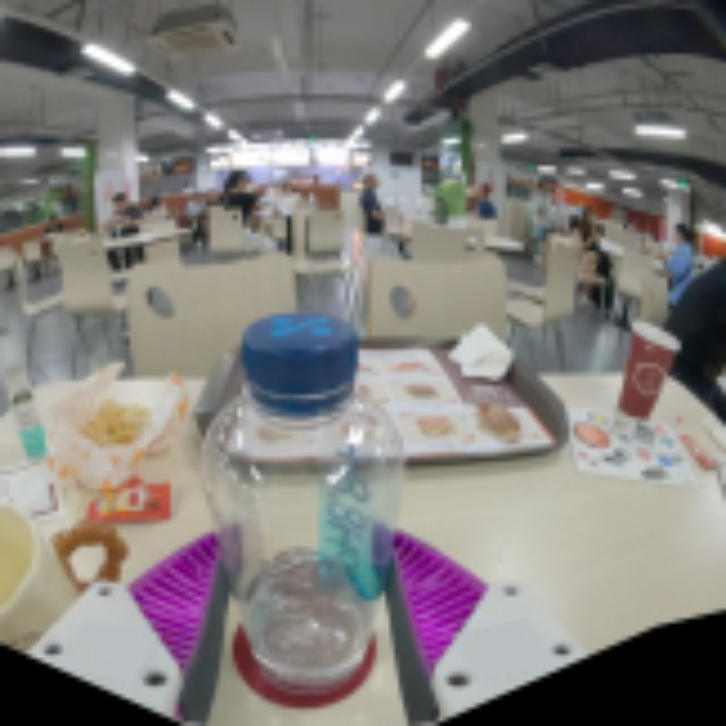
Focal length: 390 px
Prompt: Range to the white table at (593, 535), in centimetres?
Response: 28.5 cm

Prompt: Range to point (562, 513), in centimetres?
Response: 31.5 cm

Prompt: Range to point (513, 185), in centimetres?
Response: 654.6 cm

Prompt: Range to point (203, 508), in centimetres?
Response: 30.0 cm

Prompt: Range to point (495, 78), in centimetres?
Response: 414.0 cm

